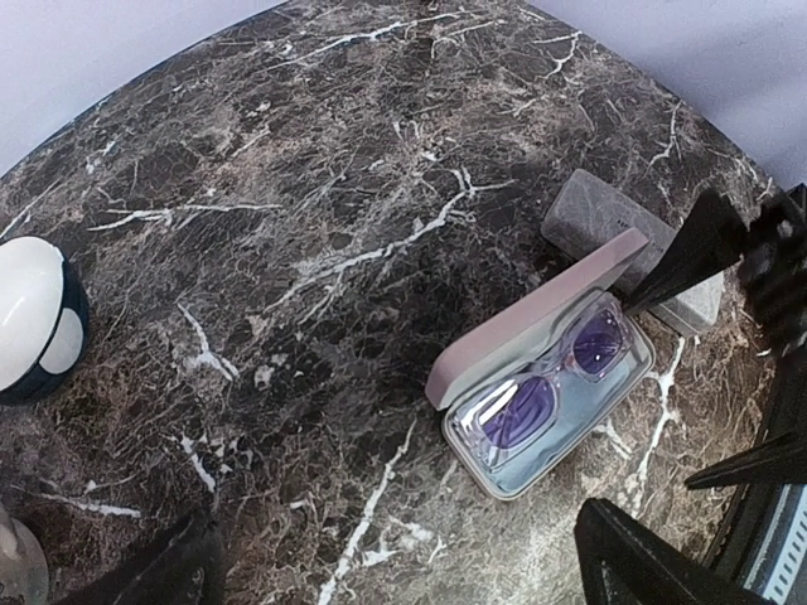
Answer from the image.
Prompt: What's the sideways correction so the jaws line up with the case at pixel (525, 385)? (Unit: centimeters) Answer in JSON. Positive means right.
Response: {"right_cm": 7.5}

